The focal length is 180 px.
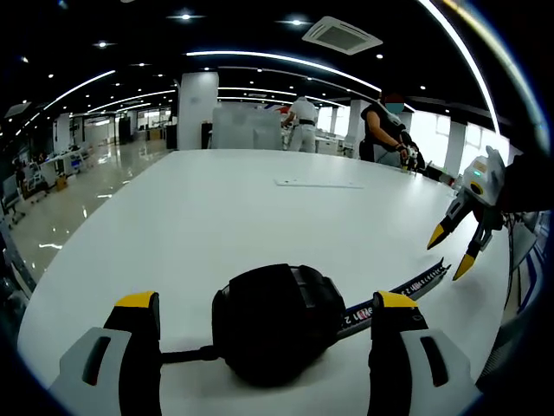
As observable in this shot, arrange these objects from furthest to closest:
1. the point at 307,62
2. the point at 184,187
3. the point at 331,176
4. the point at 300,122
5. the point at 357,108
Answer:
the point at 357,108 → the point at 307,62 → the point at 300,122 → the point at 331,176 → the point at 184,187

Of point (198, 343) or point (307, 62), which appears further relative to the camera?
point (307, 62)

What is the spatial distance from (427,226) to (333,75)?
5406 millimetres

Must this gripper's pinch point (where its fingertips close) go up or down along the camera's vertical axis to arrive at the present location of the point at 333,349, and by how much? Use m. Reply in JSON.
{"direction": "down", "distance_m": 0.068}

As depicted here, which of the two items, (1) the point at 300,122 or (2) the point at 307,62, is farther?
(2) the point at 307,62

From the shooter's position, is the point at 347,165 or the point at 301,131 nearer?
the point at 347,165

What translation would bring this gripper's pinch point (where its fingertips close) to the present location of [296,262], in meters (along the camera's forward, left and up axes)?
(0.120, -0.028, -0.008)

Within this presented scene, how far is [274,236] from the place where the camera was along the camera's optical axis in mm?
285

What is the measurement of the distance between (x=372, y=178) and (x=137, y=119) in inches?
257.14

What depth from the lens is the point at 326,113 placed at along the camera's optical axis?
5.527 m

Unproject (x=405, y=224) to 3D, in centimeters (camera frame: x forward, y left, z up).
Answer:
(36.5, -32.7, -3.0)

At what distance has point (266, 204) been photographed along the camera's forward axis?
1.258 ft

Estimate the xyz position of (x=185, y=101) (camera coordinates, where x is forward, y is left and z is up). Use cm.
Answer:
(370.9, 224.7, 283.3)

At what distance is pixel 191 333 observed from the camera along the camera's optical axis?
0.129m

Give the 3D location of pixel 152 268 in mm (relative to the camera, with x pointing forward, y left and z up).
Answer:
(189, 153, -72)

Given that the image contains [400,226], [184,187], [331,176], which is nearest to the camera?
[400,226]

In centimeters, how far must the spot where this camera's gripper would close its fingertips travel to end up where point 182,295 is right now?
11.7

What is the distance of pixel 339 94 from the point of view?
5.264 meters

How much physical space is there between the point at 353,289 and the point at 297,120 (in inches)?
108.32

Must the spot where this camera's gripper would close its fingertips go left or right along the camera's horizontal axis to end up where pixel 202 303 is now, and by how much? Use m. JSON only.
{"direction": "left", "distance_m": 0.076}

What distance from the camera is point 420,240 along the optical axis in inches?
11.86

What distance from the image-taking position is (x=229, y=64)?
3547mm

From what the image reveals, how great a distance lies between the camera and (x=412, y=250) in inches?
10.60

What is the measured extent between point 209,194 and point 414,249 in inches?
18.00

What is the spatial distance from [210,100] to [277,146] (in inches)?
159.74

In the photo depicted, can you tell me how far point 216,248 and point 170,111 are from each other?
5672 millimetres

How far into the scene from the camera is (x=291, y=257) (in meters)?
0.243
